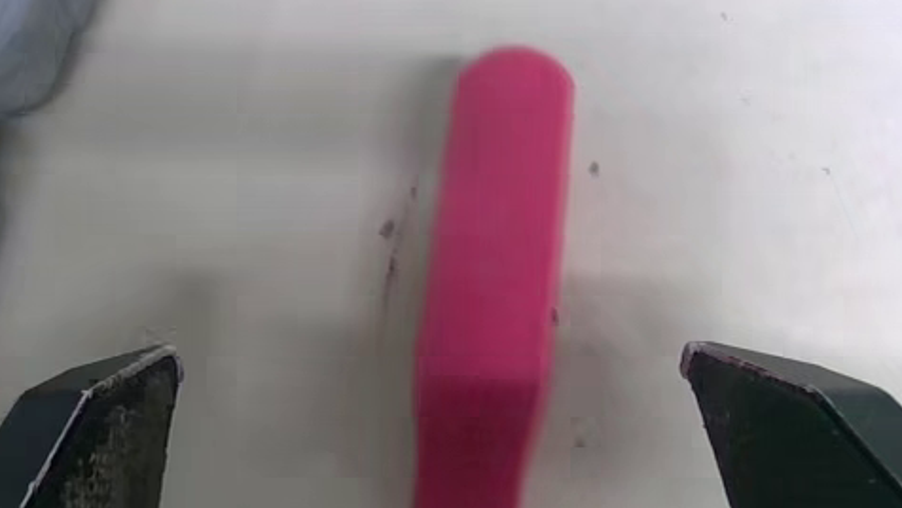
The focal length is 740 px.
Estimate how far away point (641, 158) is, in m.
0.13
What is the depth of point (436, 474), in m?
0.11
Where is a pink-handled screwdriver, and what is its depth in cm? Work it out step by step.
Location: (486, 330)
Edges: (416, 408), (538, 420)
Span in pixels = sqrt((538 - 416)**2 + (420 - 408)**2) = 123 px
Actual span ~ 1.8 cm
Depth = focal length * actual span / span in pixels = 740 * 1.8 / 123 = 10.8 cm
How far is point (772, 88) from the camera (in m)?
0.13
